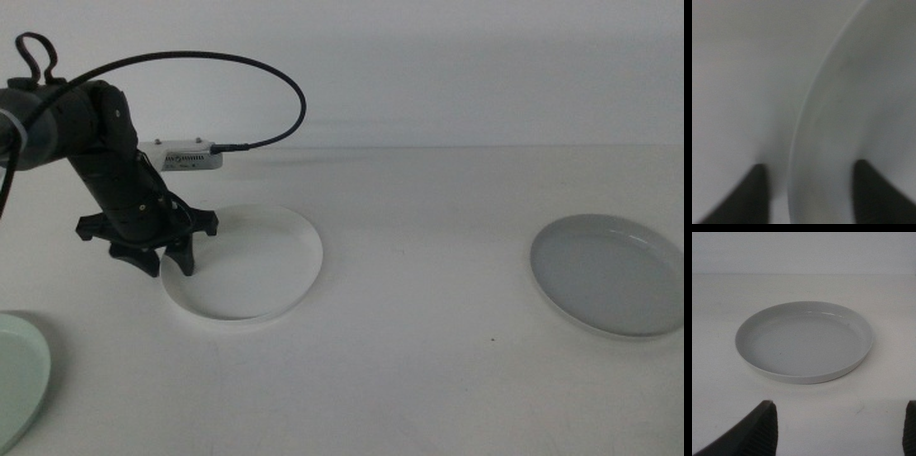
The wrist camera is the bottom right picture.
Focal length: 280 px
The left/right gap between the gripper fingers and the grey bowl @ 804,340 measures 4.1 cm left.
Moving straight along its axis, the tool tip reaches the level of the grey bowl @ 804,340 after 28.3 cm.
